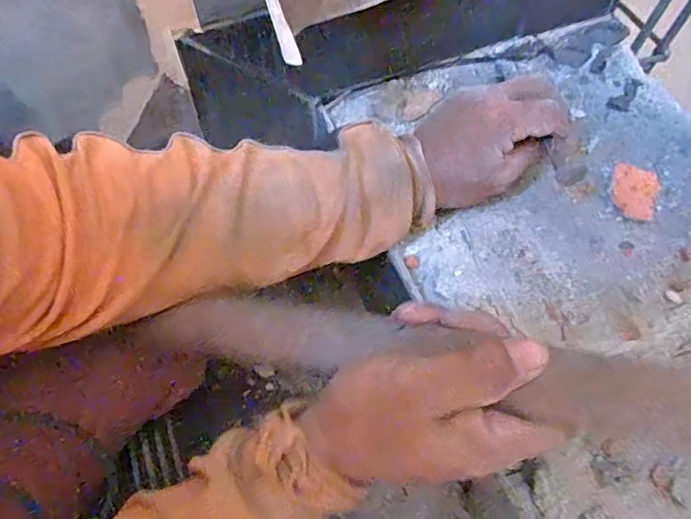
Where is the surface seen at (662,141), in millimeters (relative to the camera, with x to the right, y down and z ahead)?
(263, -98, 436)

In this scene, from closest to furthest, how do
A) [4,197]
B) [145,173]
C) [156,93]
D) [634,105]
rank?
[4,197], [145,173], [156,93], [634,105]

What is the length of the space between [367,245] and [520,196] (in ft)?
0.431

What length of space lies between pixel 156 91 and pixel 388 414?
10.99 inches

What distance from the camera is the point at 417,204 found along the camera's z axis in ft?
1.195

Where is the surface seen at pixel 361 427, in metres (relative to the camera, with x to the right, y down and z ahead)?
(0.007, 0.072, 0.225)

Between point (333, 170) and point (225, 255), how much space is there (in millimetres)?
90

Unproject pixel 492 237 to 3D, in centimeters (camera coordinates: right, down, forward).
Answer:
(11.0, -1.6, 39.6)

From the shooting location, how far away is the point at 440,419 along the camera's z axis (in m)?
0.220

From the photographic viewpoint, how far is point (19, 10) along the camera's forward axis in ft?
0.963

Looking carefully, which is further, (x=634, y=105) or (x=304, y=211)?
(x=634, y=105)

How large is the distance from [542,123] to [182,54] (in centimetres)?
24.4

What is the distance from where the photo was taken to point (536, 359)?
0.222 meters

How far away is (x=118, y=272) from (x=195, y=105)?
158 millimetres

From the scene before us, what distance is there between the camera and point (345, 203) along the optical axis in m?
0.347

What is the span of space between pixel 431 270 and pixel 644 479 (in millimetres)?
185

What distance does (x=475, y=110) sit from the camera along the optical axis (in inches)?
14.03

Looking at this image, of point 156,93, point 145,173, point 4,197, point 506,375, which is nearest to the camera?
point 506,375

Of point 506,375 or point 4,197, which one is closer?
point 506,375

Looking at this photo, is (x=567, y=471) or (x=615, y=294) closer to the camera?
(x=567, y=471)

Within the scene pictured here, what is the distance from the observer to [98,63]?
0.337m

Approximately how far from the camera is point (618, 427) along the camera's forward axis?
33.1 cm

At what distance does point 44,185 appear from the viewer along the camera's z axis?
26.5 cm
